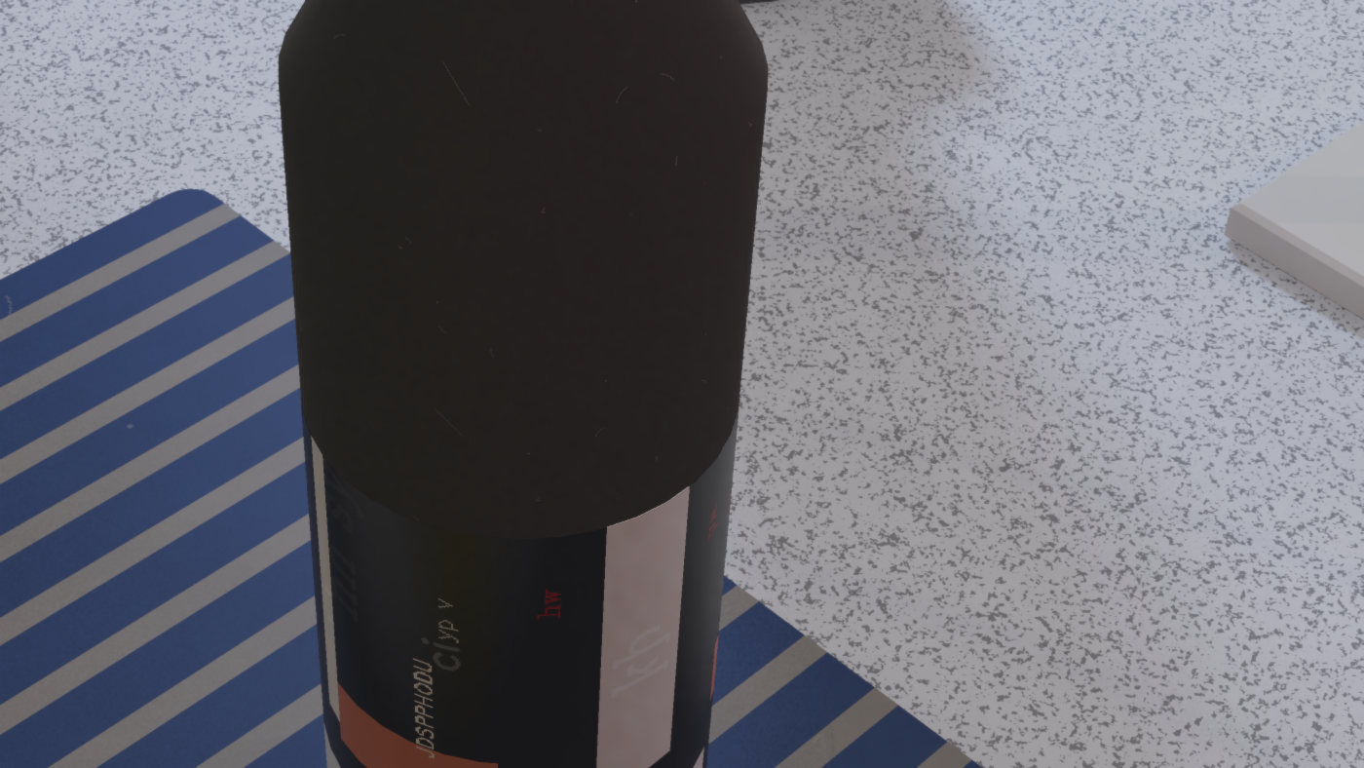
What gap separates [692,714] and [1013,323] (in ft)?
0.856

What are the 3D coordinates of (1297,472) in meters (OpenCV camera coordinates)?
(0.178, 0.025, 0.715)

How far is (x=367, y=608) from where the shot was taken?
493mm

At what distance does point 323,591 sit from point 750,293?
0.277 metres

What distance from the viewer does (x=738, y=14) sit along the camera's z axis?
439mm

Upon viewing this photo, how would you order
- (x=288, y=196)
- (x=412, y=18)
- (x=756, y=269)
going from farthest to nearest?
1. (x=756, y=269)
2. (x=288, y=196)
3. (x=412, y=18)

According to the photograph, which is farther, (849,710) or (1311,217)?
(1311,217)

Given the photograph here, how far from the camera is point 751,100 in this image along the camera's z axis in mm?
434

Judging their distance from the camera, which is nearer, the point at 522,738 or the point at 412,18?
the point at 412,18

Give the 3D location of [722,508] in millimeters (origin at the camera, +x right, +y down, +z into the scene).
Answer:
(8, 25, 500)

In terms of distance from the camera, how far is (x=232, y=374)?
722 mm

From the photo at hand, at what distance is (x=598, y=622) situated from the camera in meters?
0.485

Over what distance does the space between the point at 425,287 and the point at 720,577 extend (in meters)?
0.122

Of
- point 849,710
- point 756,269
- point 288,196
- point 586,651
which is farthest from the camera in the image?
point 756,269

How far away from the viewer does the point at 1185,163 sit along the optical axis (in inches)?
32.36

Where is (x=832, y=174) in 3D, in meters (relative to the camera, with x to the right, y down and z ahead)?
(0.049, -0.068, 0.808)

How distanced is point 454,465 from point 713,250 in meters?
0.063

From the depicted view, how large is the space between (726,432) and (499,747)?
0.270 feet

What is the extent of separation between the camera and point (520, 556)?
18.40 inches

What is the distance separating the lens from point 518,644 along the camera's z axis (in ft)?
1.589

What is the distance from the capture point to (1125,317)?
2.500 ft

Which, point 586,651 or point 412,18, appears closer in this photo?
point 412,18
